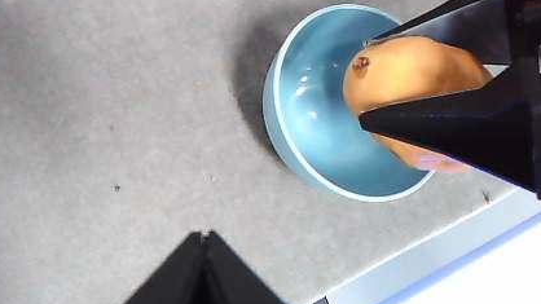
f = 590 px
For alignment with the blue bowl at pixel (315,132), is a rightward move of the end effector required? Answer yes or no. Yes.
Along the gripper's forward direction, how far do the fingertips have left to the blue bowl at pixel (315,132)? Roughly 0.26 metres.
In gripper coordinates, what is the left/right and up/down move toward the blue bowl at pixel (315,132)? Right 0.07 metres and down 0.07 metres.
